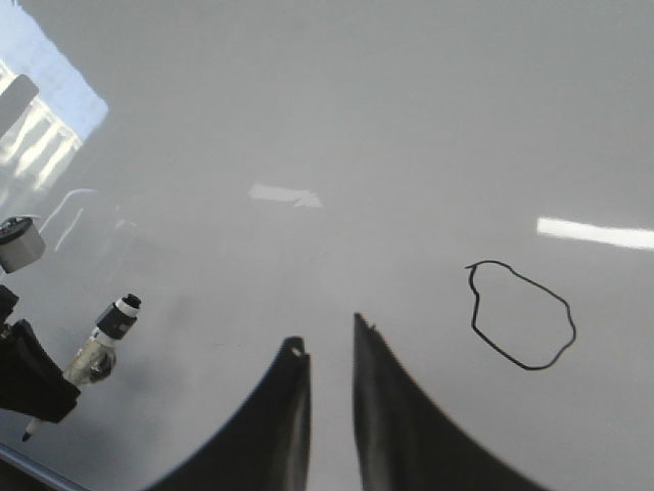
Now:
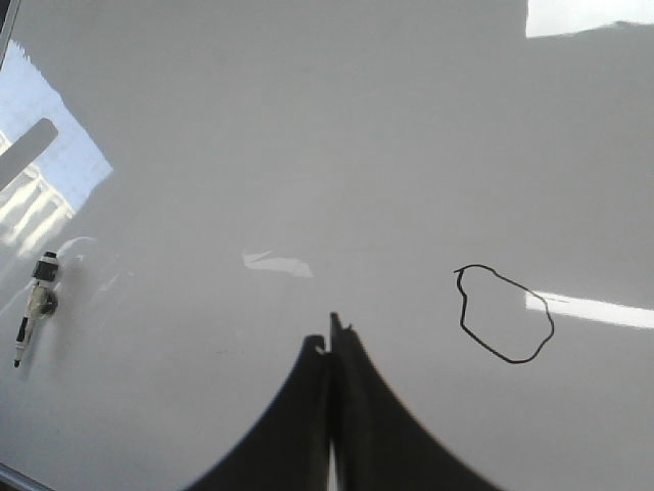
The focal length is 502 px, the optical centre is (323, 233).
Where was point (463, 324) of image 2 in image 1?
[474, 325]
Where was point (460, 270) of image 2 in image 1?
[472, 266]
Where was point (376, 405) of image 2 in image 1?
on the gripper
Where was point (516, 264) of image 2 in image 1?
[540, 262]
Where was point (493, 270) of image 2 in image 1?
[510, 268]
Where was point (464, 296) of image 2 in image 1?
[476, 294]
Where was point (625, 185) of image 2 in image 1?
out of view
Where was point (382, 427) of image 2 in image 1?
on the gripper
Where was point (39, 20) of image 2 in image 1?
out of view
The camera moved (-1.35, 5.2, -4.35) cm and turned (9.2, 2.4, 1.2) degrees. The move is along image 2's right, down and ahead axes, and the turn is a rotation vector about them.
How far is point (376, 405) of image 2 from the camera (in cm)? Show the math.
Match in image 1: it moves with the camera, so can't triangulate
Depth by eye ≈ 8.2 cm
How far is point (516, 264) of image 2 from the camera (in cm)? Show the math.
Match in image 1: (540, 262)
Lens distortion: small
With the camera's turn undone = (540, 262) rotated by (-9.2, -2.4, -1.2) degrees = (521, 339)
Shift in y = 339 − 264 = 75 px
Pixels from centre = 339 − 233 = 106 px
Depth = (focal length × move down − pixels from centre × move ahead) ÷ shift = (502 × 5.2 − 106 × (-4.35)) ÷ 75 = (2610.4 − (-461.1)) ÷ 75 = 3071.5 ÷ 75 = 41.0 cm
